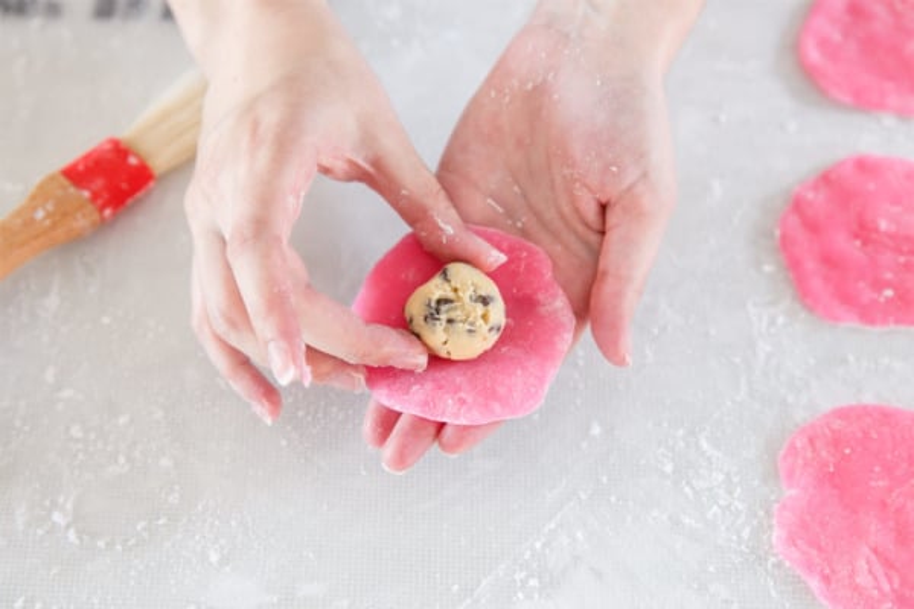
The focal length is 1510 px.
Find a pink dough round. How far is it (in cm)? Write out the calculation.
Position in the image: (494, 369)
Edges: (354, 309), (572, 337)
Size in pixels = sqrt((572 - 354)^2 + (337 - 309)^2) = 220 px
Actual size ≈ 7.9 cm
Depth = focal length * actual size / size in pixels = 1510 * 7.9 / 220 = 54.2 cm
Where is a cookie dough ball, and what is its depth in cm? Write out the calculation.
Position in the image: (457, 312)
Edges: (407, 318), (503, 306)
Size in pixels = sqrt((503 - 407)^2 + (318 - 306)^2) = 97 px
Actual size ≈ 3.4 cm
Depth = focal length * actual size / size in pixels = 1510 * 3.4 / 97 = 52.9 cm
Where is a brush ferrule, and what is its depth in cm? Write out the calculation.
Position in the image: (110, 177)
Edges: (61, 172), (154, 180)
Size in pixels = sqrt((154 - 61)^2 + (180 - 172)^2) = 93 px
Actual size ≈ 3.9 cm
Depth = focal length * actual size / size in pixels = 1510 * 3.9 / 93 = 63.3 cm
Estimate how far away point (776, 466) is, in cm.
59.3
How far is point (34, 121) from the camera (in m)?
0.659
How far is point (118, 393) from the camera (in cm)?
60.1
